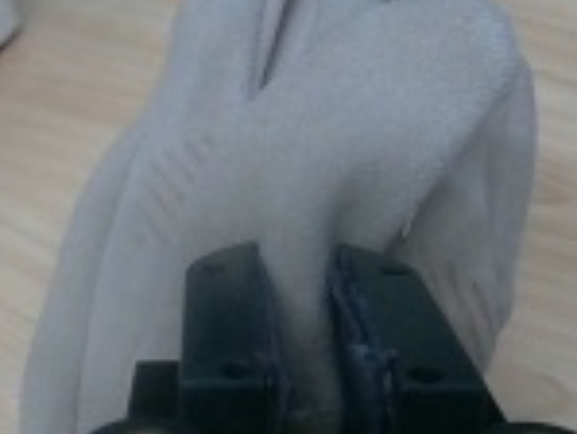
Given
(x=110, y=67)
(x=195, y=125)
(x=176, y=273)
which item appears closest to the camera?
(x=176, y=273)

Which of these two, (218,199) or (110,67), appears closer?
(218,199)

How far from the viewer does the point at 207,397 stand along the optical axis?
75 mm

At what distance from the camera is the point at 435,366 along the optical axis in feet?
0.26

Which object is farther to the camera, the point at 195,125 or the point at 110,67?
the point at 110,67

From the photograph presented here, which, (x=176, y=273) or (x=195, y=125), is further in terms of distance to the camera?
(x=195, y=125)

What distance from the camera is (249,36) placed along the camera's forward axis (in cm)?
16.4

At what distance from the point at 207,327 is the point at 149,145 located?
6.6cm

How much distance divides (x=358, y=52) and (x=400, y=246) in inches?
1.38

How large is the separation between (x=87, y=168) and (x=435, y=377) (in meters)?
0.21

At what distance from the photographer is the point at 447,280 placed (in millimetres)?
131

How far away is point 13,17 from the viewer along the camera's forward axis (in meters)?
0.31

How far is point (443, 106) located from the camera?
0.13m

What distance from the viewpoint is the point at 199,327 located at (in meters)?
0.09

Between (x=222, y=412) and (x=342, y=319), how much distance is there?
0.080ft

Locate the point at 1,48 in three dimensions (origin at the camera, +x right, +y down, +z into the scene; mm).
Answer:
(-106, -62, 308)

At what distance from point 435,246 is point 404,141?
0.055ft

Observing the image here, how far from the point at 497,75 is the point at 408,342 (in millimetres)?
69

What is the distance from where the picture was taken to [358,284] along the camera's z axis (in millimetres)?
97

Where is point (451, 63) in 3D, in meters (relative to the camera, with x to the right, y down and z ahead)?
(0.026, -0.024, 0.141)

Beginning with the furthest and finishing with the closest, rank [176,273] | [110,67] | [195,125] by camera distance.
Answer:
[110,67], [195,125], [176,273]

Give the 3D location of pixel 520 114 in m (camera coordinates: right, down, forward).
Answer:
(0.039, -0.017, 0.150)

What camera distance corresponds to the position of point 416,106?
13.5 centimetres
